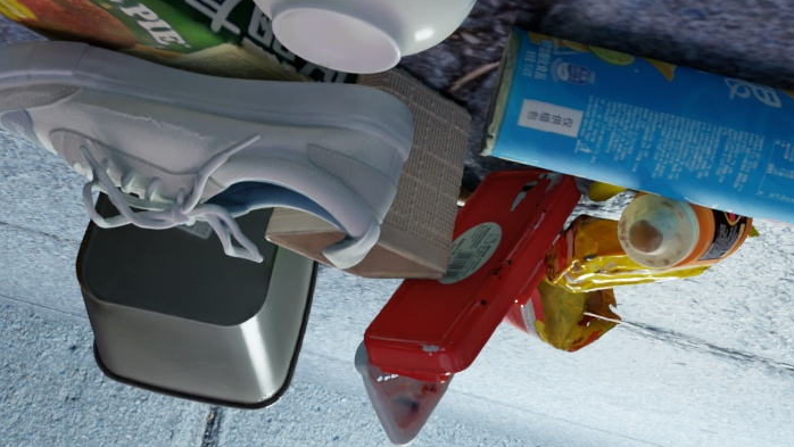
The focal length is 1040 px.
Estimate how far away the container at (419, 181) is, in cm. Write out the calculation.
Endpoints: (417, 79), (346, 271)
Real size ≈ 12.9 cm
Apparent size = √((417 - 346)² + (271 - 79)²) = 205 px
Distance = focal length × real size / apparent size = 1040 × 12.9 / 205 = 65.4 cm
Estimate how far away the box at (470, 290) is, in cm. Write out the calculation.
Endpoints: (569, 175), (378, 417)
Real size ≈ 20.7 cm
Apparent size = √((569 - 378)² + (417 - 175)²) = 308 px
Distance = focal length × real size / apparent size = 1040 × 20.7 / 308 = 69.9 cm
